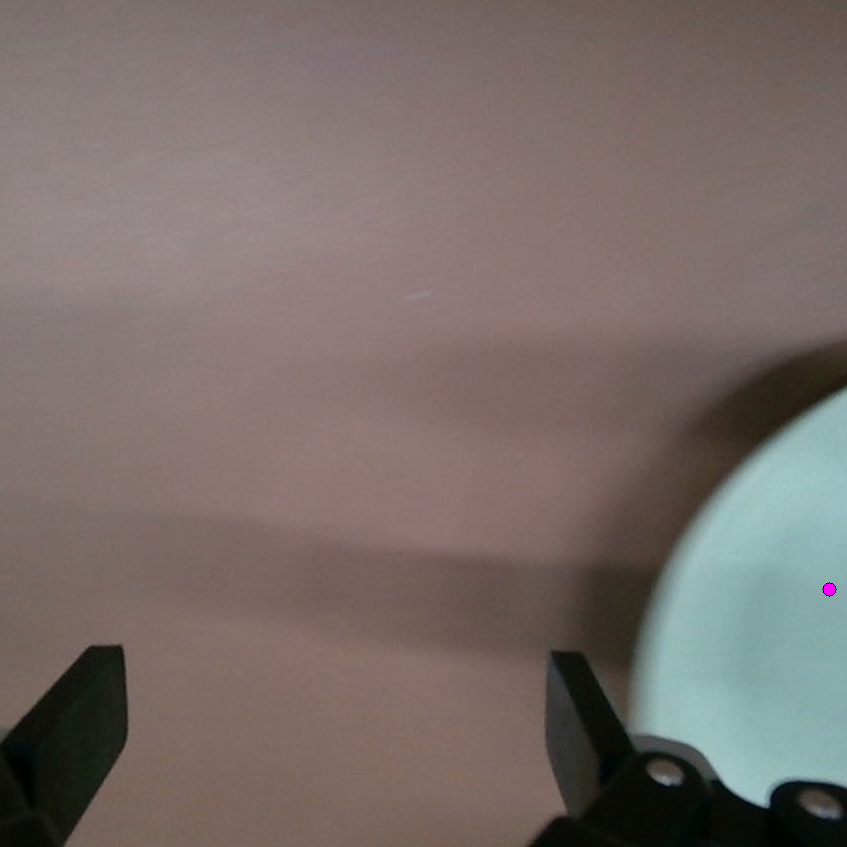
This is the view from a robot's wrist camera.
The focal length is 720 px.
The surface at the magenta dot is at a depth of 22.2 centimeters.
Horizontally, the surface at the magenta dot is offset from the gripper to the right.
